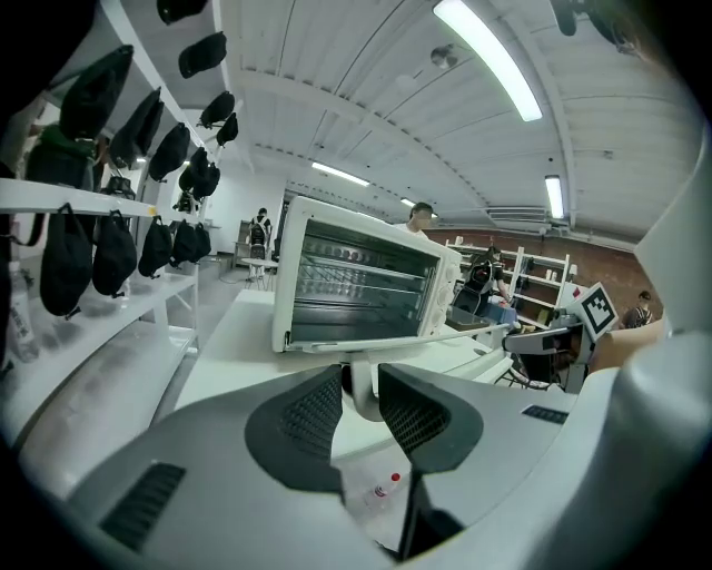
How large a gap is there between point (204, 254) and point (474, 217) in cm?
514.4

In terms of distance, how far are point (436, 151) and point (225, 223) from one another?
4.86 m

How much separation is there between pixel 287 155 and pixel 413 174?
273.9 cm

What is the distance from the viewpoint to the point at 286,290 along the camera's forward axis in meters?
0.25

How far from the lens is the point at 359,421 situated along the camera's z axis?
184 millimetres

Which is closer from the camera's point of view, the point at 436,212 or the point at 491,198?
the point at 491,198

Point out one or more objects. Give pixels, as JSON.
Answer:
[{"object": "door handle", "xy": [358, 392]}]

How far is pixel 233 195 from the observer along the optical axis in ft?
11.23

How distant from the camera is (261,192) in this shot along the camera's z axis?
377.0 centimetres

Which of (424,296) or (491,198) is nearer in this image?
(424,296)

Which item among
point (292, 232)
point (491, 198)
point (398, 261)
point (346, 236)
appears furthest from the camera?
point (491, 198)

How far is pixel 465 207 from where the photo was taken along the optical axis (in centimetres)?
362.1

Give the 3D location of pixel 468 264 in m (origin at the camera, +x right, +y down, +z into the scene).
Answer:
(2.785, -0.463, 3.748)

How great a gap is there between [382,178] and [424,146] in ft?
5.20

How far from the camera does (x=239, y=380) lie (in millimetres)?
198

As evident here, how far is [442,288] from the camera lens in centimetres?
40.0

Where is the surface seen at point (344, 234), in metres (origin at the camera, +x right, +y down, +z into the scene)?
(-0.024, -0.087, 0.294)

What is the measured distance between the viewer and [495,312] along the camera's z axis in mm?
1802
